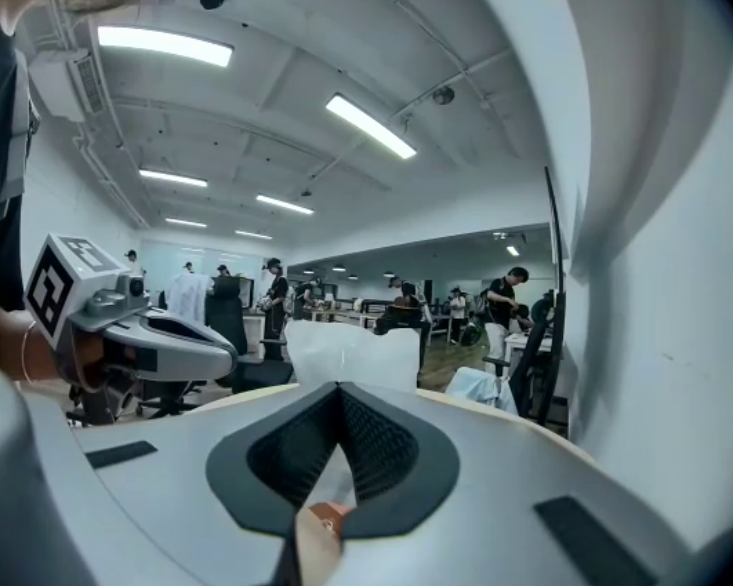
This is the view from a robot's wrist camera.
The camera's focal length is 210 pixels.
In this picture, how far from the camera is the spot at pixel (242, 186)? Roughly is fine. 4.2 m.
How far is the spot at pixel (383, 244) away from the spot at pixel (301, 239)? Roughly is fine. 2.6 m.
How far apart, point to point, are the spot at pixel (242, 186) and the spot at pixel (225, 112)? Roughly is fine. 2.7 m.
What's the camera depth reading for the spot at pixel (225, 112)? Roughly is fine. 1.8 m.
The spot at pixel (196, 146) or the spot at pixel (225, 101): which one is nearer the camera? The spot at pixel (225, 101).
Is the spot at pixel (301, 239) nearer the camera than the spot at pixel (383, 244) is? No.
